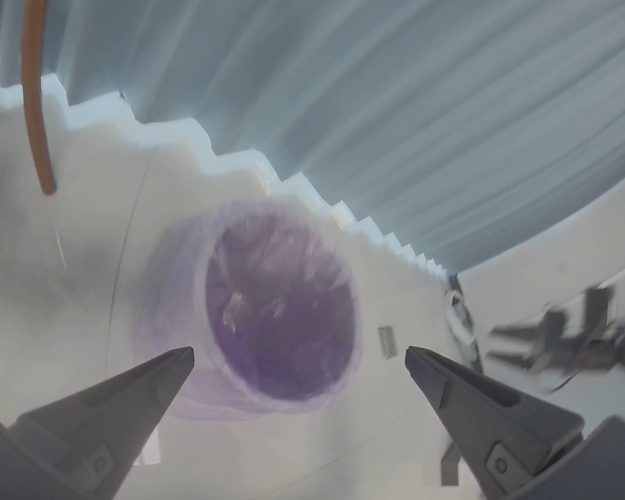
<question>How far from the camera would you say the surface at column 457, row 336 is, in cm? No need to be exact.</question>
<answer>135 cm.</answer>
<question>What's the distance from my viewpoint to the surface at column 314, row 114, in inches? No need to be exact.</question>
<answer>20 in.</answer>
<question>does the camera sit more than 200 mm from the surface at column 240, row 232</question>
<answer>Yep.</answer>
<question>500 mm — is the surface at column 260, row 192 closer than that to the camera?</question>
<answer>Nope.</answer>
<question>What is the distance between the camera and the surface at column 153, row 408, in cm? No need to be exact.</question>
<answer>6 cm.</answer>
